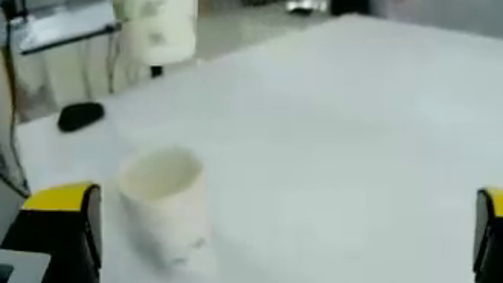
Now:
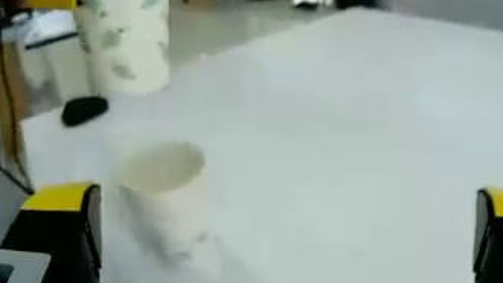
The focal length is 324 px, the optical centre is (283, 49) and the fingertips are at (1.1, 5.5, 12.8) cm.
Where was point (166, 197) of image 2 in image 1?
[163, 203]
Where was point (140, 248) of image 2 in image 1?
[137, 255]
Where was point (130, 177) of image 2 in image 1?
[126, 184]
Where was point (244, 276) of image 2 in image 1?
[240, 280]
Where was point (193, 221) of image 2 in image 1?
[190, 227]
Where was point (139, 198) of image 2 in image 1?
[135, 205]
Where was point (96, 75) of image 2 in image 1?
[92, 80]
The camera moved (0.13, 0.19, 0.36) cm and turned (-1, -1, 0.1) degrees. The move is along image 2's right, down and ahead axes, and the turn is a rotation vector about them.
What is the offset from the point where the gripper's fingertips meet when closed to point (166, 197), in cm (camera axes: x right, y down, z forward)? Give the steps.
Same point in image 1: (163, 203)
Lens distortion: too large to triangulate
Depth ≈ 19.5 cm
Right of the camera ≈ -8.0 cm
Down from the camera ≈ 10.1 cm
From the fingertips = (right, down, depth) - fingertips = (-8.0, 10.1, 19.5) - (1.1, 5.5, 12.8) = (-9.1, 4.6, 6.7) cm
Between the fingers? no
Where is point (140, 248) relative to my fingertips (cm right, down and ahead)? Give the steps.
Same point in image 1: (137, 255)
Lens distortion: too large to triangulate
Depth ≈ 25.0 cm
Right of the camera ≈ -14.0 cm
Down from the camera ≈ 19.5 cm
From the fingertips = (right, down, depth) - fingertips = (-14.0, 19.5, 25.0) - (1.1, 5.5, 12.8) = (-15.1, 14.0, 12.2) cm
Between the fingers? no
